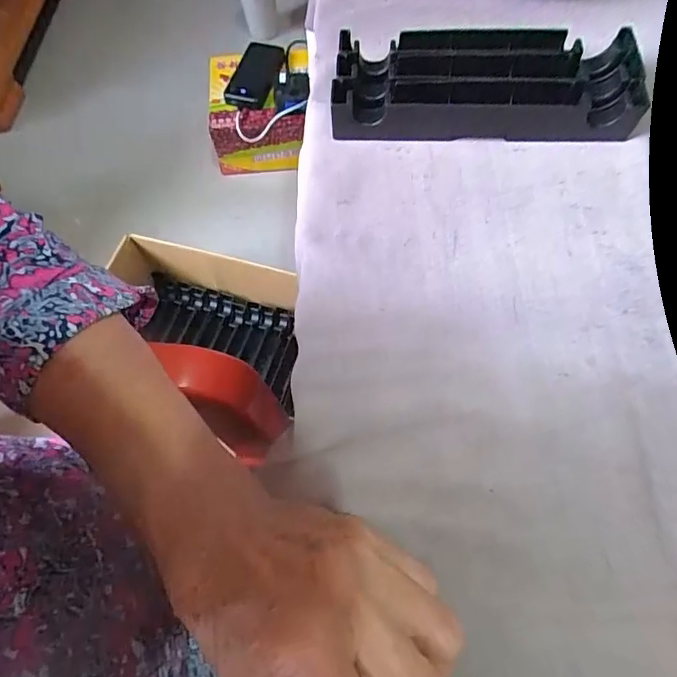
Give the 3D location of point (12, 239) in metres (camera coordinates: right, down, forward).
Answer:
(-0.168, -0.051, 0.252)

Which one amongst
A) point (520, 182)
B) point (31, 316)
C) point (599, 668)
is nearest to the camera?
point (599, 668)

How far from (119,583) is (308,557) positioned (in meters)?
0.141

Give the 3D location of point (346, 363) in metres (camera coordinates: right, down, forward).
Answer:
(0.004, 0.014, 0.262)

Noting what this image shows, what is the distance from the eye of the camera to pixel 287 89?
3.005ft

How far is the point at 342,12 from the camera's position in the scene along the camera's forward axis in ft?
1.332

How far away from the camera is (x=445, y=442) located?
242mm

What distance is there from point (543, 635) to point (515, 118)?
29.4 centimetres

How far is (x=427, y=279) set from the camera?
288 millimetres

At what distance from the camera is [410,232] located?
0.306 meters

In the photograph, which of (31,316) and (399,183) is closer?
(31,316)

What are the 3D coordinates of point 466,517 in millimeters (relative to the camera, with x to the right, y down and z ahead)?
(60, 84, 229)

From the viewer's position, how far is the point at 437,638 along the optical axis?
0.183 m

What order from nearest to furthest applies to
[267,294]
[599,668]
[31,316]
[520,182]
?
[599,668]
[31,316]
[520,182]
[267,294]

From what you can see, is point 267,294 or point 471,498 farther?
point 267,294

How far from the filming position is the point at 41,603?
232mm

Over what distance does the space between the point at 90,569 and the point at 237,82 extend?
919 mm

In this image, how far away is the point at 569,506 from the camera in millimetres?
228

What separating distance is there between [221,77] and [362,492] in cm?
101.6

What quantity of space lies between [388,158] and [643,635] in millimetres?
290

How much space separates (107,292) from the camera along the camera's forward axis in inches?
10.46

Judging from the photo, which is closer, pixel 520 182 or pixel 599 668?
pixel 599 668

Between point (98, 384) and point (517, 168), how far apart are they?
280 mm
